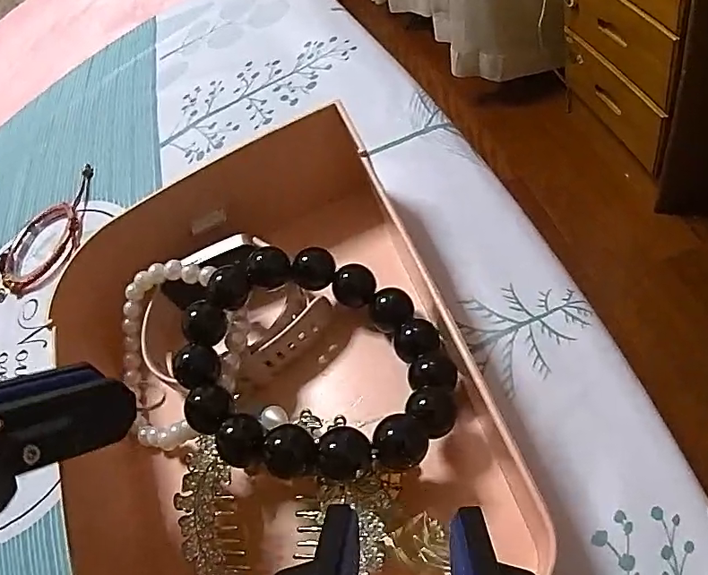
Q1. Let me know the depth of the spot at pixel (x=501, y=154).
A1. 113.1 cm

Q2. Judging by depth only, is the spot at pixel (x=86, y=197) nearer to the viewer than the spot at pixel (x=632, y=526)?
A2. nope

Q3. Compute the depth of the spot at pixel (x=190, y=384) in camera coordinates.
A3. 16.6 cm

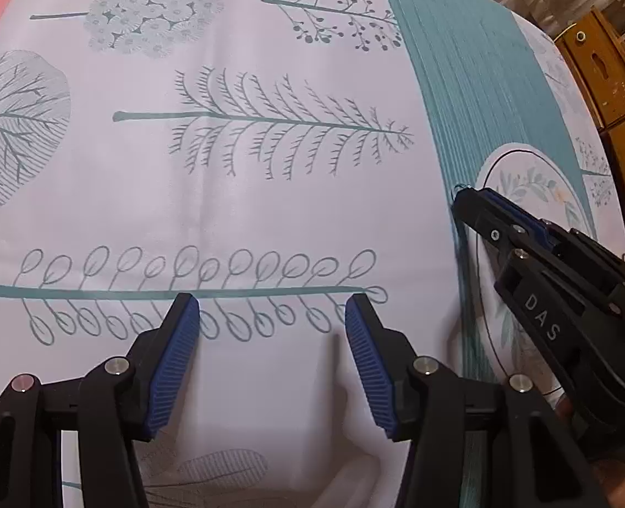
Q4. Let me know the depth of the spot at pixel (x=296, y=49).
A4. 17.4 cm

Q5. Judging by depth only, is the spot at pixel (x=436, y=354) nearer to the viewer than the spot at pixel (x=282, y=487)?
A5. nope

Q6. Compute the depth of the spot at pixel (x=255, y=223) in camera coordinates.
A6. 14.8 cm

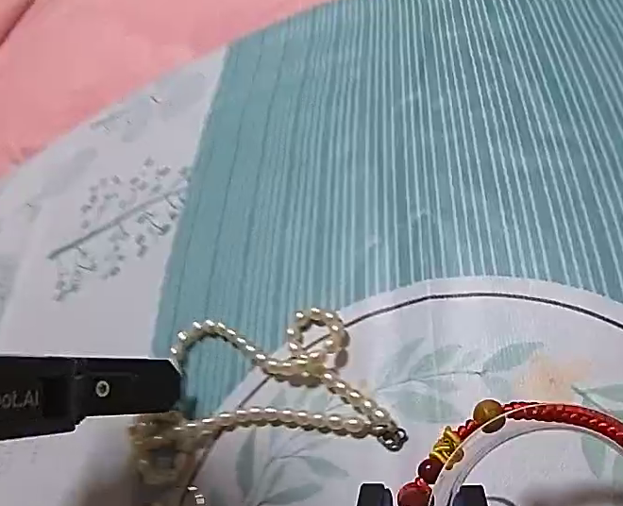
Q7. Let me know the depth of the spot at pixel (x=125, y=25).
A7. 94.0 cm

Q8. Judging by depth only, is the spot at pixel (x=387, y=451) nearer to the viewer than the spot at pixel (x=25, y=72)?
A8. yep

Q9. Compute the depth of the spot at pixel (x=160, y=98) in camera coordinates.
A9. 36.9 cm

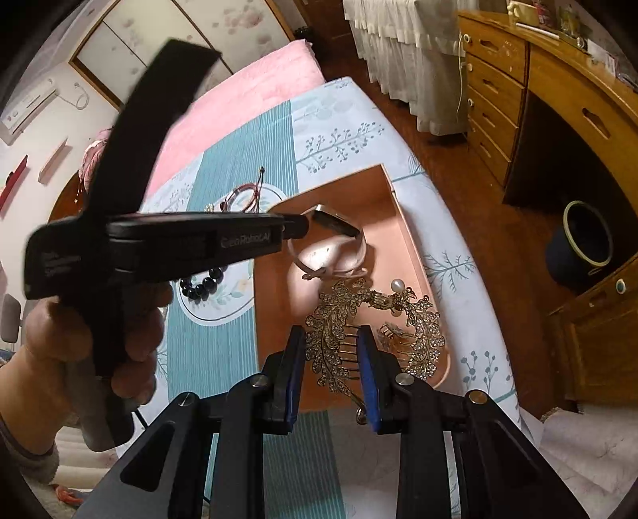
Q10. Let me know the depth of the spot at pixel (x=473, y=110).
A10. 70.0 cm

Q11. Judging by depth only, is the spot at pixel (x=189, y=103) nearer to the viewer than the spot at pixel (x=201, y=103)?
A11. yep

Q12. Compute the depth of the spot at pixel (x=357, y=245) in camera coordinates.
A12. 22.7 cm

